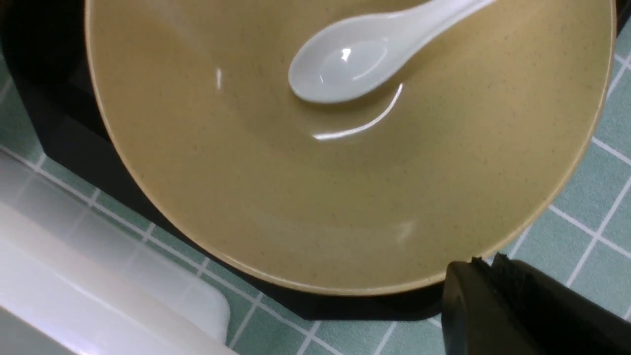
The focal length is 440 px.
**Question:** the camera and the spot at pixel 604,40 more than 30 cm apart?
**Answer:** no

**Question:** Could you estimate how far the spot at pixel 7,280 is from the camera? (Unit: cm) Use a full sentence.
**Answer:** The z-distance from the camera to the spot at pixel 7,280 is 13.4 cm.

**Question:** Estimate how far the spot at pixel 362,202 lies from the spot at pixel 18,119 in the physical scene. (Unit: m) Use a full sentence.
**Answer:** The Euclidean distance from the spot at pixel 18,119 to the spot at pixel 362,202 measures 0.220 m.

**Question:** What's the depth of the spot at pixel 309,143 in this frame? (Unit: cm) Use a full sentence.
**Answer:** Along the camera's viewing axis, the spot at pixel 309,143 is 25.7 cm out.

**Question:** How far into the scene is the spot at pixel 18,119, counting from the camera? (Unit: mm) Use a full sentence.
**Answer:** The range from the camera to the spot at pixel 18,119 is 277 mm.

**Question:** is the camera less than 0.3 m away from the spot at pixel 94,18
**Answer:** yes

